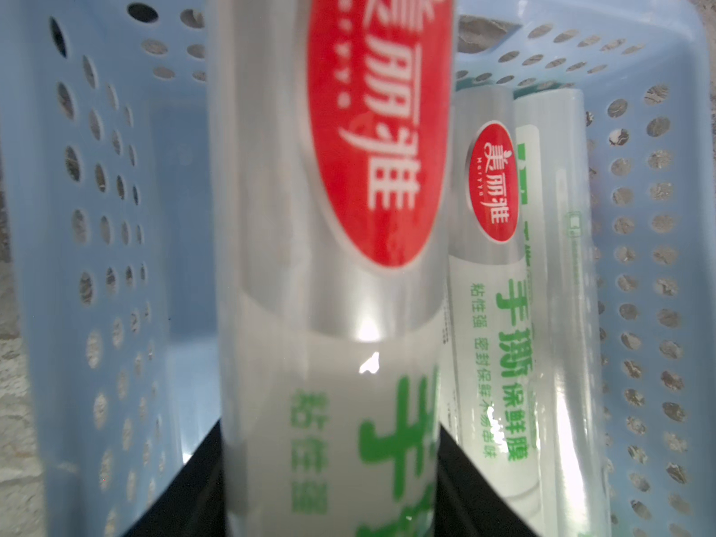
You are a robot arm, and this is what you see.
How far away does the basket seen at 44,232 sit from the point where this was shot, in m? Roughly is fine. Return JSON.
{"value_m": 0.06}
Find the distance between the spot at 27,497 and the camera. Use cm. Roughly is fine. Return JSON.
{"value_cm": 12}
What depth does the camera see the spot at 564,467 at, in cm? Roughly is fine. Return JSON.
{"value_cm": 17}
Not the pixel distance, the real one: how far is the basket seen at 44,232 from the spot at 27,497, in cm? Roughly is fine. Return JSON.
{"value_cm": 13}
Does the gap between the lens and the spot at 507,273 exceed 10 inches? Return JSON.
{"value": false}
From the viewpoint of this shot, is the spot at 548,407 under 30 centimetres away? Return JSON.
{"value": true}
